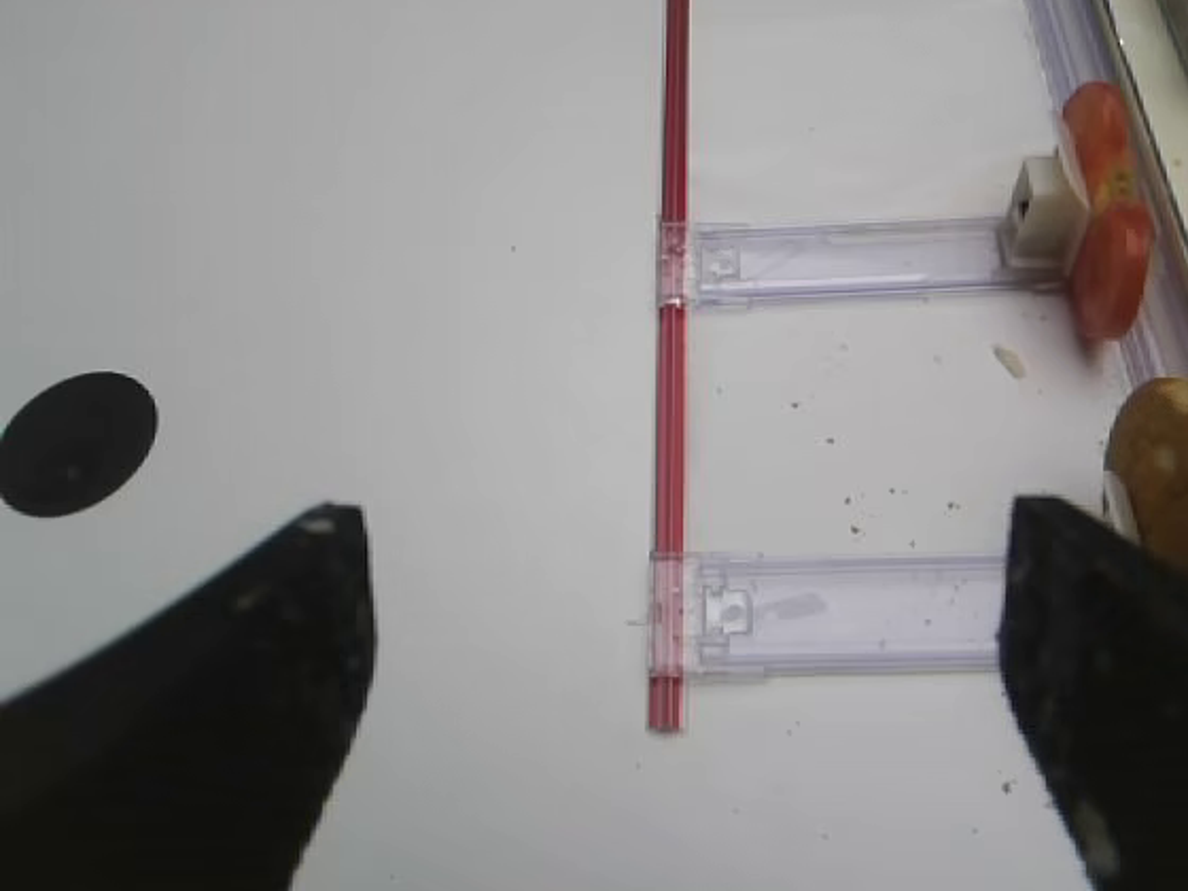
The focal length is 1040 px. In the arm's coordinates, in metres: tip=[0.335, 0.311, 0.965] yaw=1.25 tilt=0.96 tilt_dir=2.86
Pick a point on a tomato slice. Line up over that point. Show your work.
Tomato slice: at (1110, 270)
Where the gripper would land: (715, 839)
Error right in the picture ≈ 0.131 m
Error up in the picture ≈ 0.157 m
Picture right, in the arm's axes = (cos(yaw), sin(yaw)) = (cos(1.25), sin(1.25)) = (0.315, 0.949)
Picture up, in the arm's axes = (-sin(yaw), cos(yaw)) = (-0.949, 0.315)
Move = error right × picture right + error up × picture up = 0.131 × (0.315, 0.949) + 0.157 × (-0.949, 0.315) = (-0.108, 0.174) m
Target = tip + move = (0.335, 0.311) + (-0.108, 0.174) = (0.227, 0.485) m
Distance to move = √((-0.108)² + 0.174²) = 0.205 m
Lined up before the move (within 0.02 m)? 0.205 ≥ 0.02, so no
